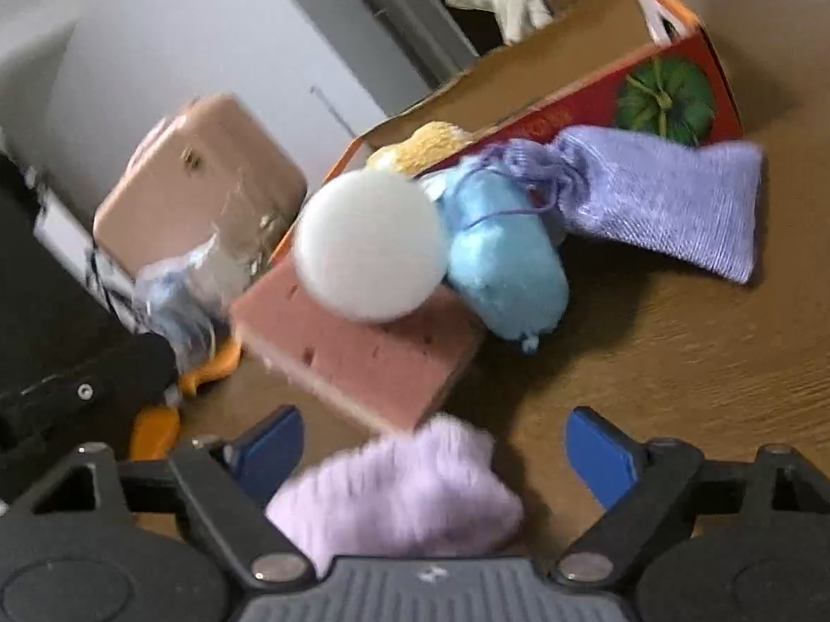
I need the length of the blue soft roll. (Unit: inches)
3.2 in.
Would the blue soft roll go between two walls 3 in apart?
yes
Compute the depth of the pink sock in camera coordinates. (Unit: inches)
Depth: 7.1 in.
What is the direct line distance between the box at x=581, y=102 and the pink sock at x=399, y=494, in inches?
Roughly 8.2 in.
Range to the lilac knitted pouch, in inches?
The camera is 8.1 in from the lilac knitted pouch.
